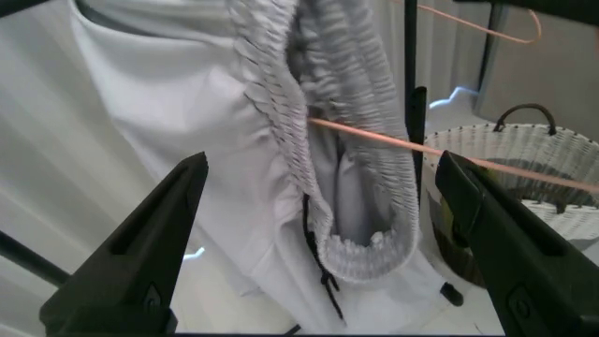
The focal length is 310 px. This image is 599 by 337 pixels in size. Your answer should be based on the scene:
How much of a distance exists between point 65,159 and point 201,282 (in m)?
0.705

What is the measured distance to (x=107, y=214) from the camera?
1116 millimetres

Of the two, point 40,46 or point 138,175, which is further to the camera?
point 138,175

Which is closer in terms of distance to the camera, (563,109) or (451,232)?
(451,232)

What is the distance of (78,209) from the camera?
1.040 metres

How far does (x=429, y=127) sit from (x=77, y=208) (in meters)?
1.623

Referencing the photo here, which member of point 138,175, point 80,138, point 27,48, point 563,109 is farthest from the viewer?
point 563,109

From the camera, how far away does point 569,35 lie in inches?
45.58

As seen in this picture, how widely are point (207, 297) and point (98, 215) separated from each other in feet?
1.724

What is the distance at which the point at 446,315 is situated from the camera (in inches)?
39.15

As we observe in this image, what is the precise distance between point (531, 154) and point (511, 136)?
0.095m

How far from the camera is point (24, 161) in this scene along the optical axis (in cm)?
89.7

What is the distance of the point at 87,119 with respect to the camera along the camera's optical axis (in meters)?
0.929

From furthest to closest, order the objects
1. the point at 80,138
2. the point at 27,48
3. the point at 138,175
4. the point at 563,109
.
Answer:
the point at 563,109, the point at 138,175, the point at 80,138, the point at 27,48

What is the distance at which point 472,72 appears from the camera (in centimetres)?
164.6

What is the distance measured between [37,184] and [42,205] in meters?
0.069

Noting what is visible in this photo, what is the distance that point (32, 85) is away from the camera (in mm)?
825

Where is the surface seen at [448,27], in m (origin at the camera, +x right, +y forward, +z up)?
(0.696, 1.394, 0.658)

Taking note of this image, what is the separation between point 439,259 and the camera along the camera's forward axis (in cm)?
112.0

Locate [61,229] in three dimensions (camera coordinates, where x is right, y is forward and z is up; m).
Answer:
(-0.798, 1.015, -0.201)

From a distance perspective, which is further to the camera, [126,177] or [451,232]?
[126,177]

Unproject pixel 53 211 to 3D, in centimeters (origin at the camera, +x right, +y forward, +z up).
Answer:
(-79.9, 98.5, -13.4)

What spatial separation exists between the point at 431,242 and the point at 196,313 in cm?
97.2
